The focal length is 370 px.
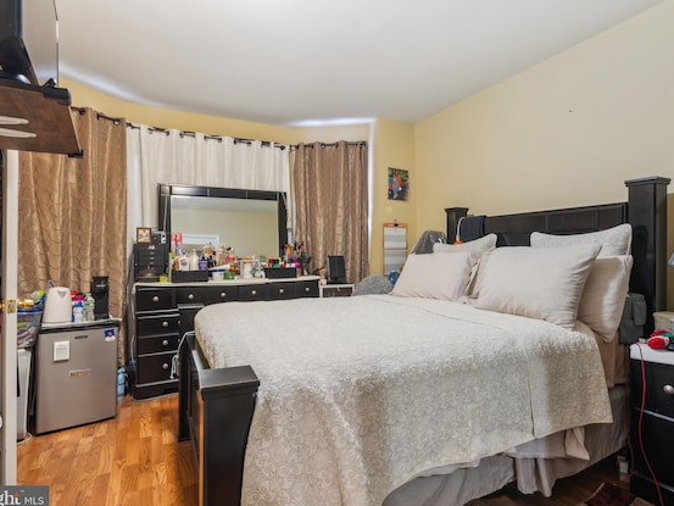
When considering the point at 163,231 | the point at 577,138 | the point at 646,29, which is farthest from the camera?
the point at 163,231

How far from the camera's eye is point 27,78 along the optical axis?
0.93 metres

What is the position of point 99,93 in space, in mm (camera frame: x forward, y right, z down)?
(3172, -1979, -1334)

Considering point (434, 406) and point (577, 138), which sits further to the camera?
point (577, 138)

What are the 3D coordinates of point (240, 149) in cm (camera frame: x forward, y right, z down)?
(375, -96, -104)

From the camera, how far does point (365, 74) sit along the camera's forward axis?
2.91m

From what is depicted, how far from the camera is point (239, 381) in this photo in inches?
39.6

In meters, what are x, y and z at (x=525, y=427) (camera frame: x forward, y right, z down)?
(1.39, 0.73, 0.68)

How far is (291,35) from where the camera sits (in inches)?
94.2

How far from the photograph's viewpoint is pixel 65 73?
9.48ft

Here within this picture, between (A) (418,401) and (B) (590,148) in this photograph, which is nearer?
(A) (418,401)

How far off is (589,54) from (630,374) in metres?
2.03

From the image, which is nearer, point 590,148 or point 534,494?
point 534,494

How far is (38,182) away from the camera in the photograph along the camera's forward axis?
282 centimetres

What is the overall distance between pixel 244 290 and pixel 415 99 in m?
2.33

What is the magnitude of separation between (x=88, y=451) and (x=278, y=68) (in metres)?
2.79

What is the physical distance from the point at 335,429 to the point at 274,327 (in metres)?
0.71

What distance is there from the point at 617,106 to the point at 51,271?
4.07 m

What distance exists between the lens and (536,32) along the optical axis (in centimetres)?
229

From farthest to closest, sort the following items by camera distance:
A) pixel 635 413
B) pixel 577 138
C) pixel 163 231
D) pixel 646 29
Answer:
pixel 163 231
pixel 577 138
pixel 646 29
pixel 635 413

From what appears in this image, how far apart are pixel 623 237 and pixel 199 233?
3290 mm

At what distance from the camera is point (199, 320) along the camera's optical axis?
200 cm

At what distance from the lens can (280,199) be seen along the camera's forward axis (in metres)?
3.87
